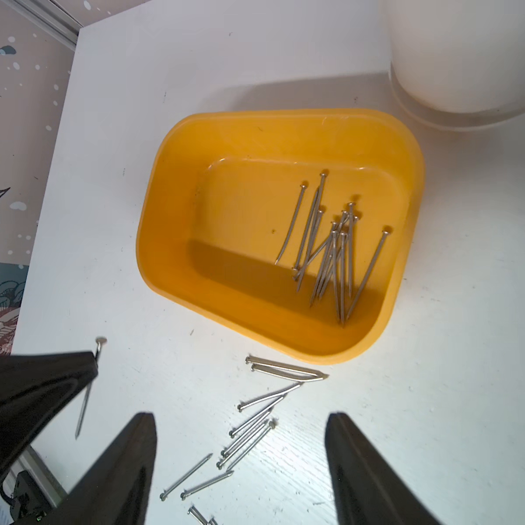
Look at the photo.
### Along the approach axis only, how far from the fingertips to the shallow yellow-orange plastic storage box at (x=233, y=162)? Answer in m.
0.271 m in the pointing direction.

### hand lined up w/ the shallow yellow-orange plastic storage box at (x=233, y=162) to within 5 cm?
Yes.

